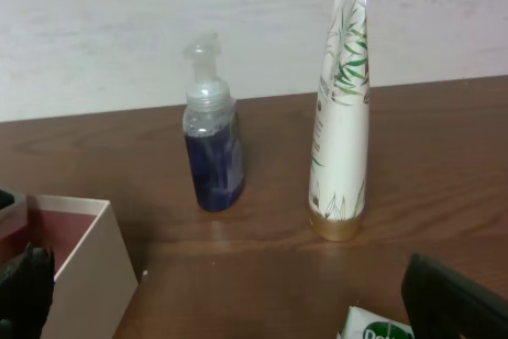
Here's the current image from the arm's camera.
Operator: State the lateral offset of the bottle at (211, 123) with respect to the gripper tips. (in centimeters) Answer in JSON. Count left as positive.
Robot: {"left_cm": 1.5}
Operator: Lining up with the small green-and-white Dettol packet at (373, 331) — what's the left/right and up/down move for the gripper in centimeters? Answer in JSON. Use signs: + is left and down.
Robot: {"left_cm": -8.9, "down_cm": 12.0}
